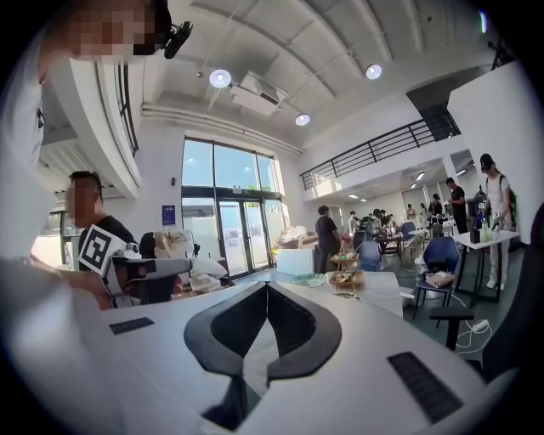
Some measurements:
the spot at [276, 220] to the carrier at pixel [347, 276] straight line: 12.3 ft
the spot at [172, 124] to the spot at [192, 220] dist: 9.3 ft
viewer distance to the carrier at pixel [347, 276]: 2.9 ft
